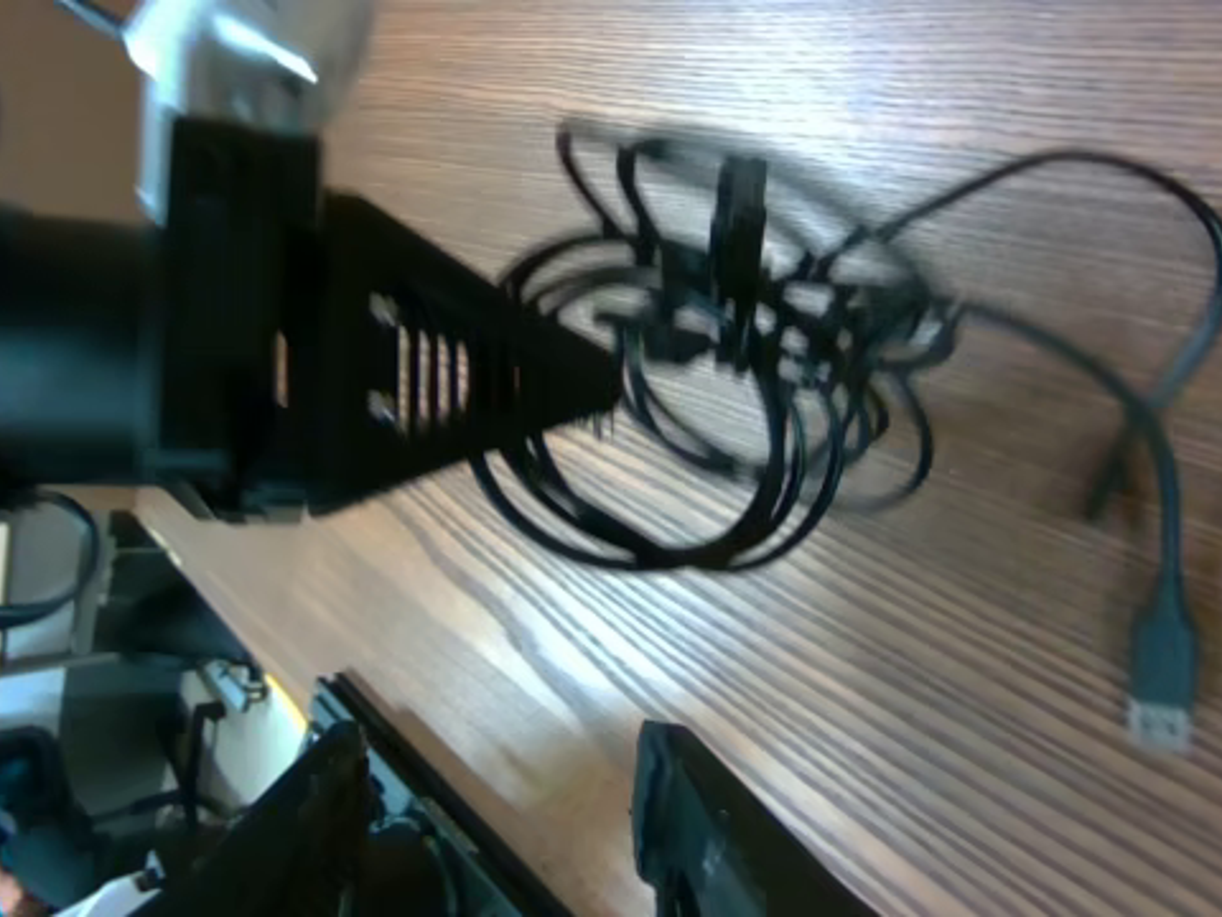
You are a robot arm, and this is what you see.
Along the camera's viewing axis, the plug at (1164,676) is 0.23 m out.
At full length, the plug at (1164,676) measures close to 0.05 m.
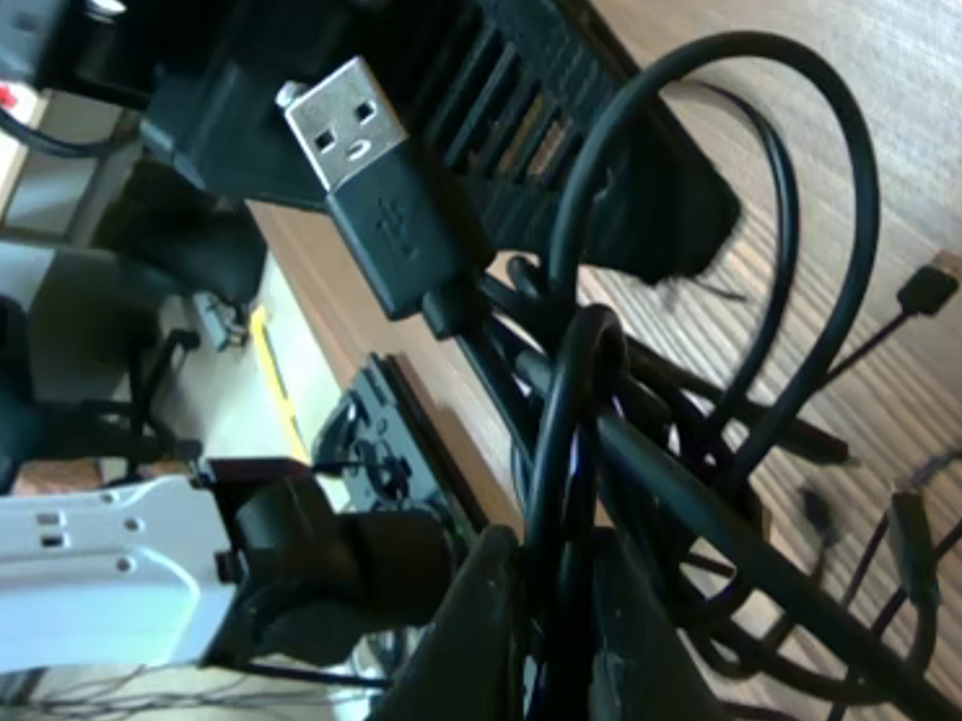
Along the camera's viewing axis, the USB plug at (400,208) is 0.11 m out.
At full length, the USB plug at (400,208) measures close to 0.04 m.
